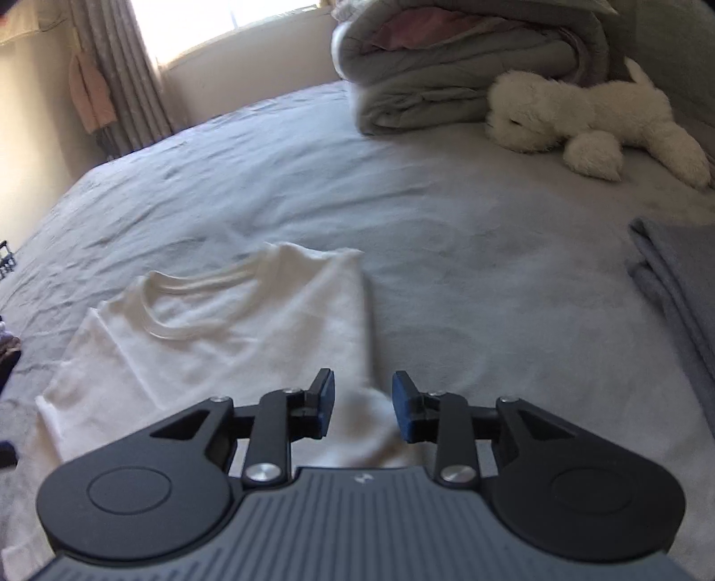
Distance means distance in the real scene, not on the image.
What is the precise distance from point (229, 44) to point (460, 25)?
7.043ft

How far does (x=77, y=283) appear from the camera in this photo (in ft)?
1.262

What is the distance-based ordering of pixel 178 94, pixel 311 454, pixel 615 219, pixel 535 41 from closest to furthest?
pixel 311 454 < pixel 615 219 < pixel 535 41 < pixel 178 94

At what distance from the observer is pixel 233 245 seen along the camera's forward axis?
33.2 centimetres

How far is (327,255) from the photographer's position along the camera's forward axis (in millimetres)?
253

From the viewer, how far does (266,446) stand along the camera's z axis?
66mm

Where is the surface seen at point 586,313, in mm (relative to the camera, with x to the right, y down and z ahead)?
(151, 11, 185)

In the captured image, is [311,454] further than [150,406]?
No

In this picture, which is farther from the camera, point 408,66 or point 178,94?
point 178,94

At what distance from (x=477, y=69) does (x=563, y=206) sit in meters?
0.327

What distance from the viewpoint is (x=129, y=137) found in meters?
1.881

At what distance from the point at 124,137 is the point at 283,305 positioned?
2.722 metres

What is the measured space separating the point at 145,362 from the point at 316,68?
7.573 ft

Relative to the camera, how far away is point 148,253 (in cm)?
37.5

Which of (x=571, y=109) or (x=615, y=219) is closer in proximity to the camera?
(x=615, y=219)

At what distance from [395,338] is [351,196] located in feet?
0.652

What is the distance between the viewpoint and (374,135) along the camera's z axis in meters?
0.497

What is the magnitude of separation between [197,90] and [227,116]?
127.0 centimetres

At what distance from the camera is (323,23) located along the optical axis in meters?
1.653

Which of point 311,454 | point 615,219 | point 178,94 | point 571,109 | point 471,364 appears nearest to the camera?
point 311,454

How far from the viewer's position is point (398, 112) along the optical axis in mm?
482

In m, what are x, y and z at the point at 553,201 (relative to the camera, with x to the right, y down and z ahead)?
(0.186, -0.092, 0.273)

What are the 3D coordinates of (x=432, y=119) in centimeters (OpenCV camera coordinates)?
(11.6, -28.8, 47.6)
